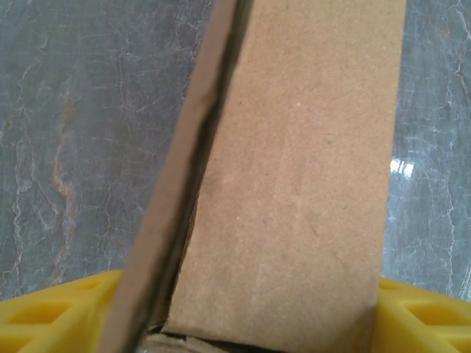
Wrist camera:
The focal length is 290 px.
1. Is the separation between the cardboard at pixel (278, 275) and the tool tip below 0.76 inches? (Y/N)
N.
